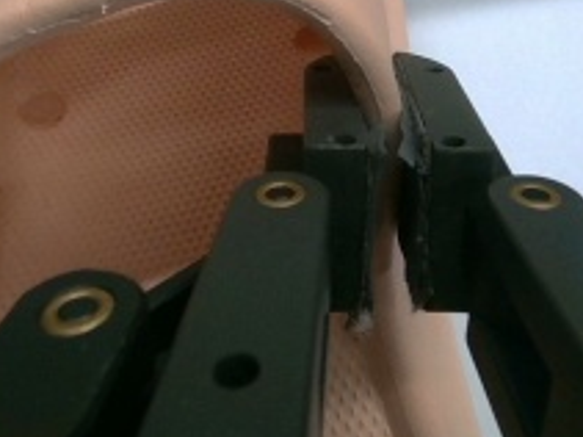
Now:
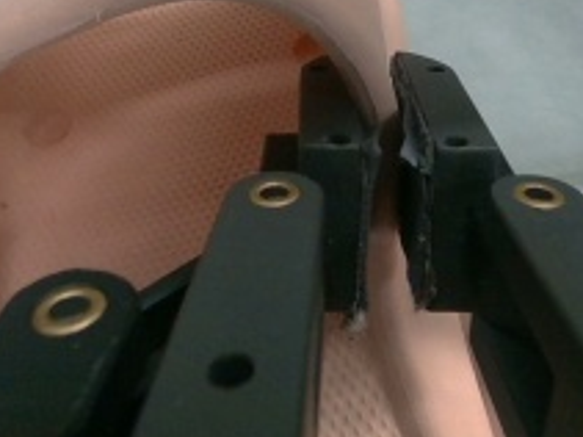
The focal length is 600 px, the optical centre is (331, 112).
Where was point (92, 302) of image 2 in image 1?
on the gripper
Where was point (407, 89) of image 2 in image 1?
on the gripper
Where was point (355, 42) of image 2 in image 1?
moved
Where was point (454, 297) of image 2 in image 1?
on the gripper
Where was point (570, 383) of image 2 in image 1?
on the gripper
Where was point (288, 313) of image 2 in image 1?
on the gripper
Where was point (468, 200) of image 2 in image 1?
on the gripper
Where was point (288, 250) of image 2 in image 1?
on the gripper
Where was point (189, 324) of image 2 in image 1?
on the gripper
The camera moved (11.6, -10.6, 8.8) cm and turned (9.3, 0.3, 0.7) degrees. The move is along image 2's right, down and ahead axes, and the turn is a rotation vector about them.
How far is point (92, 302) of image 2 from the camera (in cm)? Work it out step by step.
In image 1: it moves with the camera, so can't triangulate
Depth ~ 6.3 cm
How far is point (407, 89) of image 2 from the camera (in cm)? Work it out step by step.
In image 1: it moves with the camera, so can't triangulate
Depth ~ 9.8 cm
